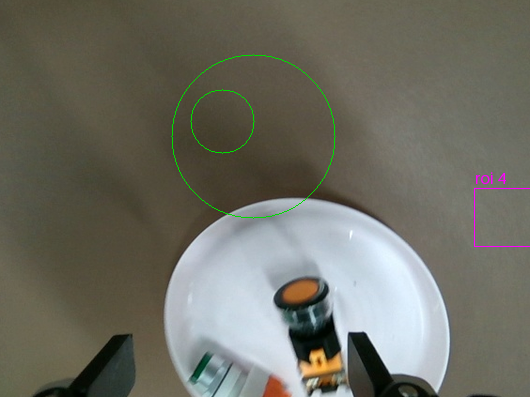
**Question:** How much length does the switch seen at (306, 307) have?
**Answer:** 69mm

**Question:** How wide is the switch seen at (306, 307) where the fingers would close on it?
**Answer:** 27mm

